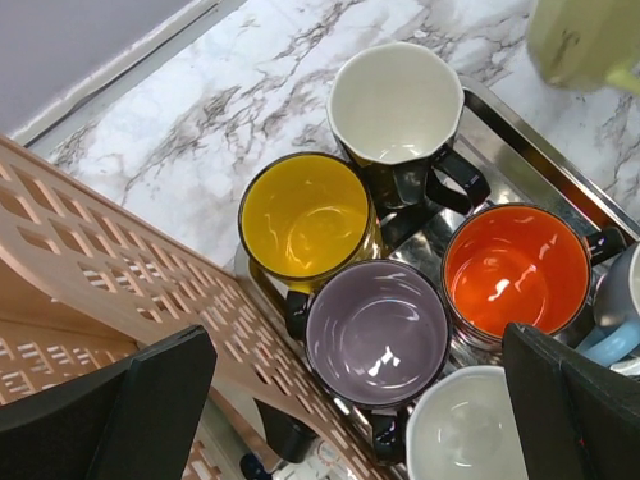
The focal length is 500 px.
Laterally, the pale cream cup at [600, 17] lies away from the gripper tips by 5 inches right.
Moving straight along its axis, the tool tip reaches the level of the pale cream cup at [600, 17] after 7 inches.
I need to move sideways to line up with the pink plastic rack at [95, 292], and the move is 3 inches left.
